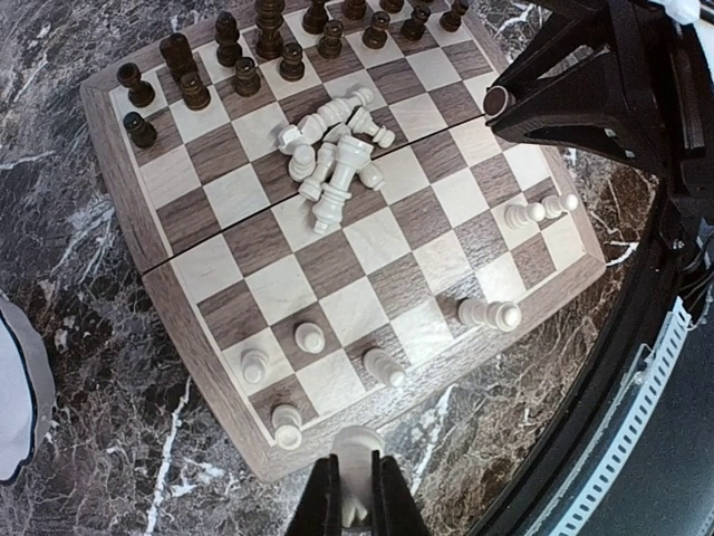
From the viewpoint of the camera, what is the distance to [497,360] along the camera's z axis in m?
0.255

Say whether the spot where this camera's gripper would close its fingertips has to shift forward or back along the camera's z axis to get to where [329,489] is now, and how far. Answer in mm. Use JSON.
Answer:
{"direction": "back", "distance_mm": 19}

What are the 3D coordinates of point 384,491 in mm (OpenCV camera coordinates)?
(8, 47, 71)

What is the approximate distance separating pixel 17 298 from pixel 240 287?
0.177 metres

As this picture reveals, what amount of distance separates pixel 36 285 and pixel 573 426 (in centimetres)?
42.8

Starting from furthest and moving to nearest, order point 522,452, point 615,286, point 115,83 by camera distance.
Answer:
point 615,286 → point 522,452 → point 115,83

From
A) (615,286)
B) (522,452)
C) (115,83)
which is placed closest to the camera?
(115,83)

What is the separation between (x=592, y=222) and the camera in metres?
0.276

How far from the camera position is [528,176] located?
23.8 cm

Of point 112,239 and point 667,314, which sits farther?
point 667,314

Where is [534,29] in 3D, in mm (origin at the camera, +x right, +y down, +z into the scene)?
(177, -226, 281)

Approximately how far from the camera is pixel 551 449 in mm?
260

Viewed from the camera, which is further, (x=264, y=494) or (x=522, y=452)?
(x=522, y=452)

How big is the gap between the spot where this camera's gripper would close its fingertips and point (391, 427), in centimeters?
15.8

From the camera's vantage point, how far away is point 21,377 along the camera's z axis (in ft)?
0.536

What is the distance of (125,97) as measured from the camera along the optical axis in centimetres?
19.8

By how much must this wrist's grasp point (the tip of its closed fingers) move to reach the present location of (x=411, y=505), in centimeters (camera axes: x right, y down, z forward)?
(1.0, -0.7, -2.6)

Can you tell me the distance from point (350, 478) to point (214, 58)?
0.784 ft

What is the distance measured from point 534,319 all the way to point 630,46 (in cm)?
19.1

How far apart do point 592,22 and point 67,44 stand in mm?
346

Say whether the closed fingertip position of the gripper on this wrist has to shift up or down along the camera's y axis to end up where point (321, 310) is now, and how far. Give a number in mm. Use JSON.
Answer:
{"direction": "up", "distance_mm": 31}

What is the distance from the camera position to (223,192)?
205 mm

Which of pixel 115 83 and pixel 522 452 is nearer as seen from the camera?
pixel 115 83

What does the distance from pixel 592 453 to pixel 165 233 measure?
374mm

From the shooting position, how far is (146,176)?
0.652ft

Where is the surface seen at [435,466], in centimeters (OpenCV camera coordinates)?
(6.3, 13.9, 24.4)

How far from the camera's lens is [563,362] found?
0.868 ft
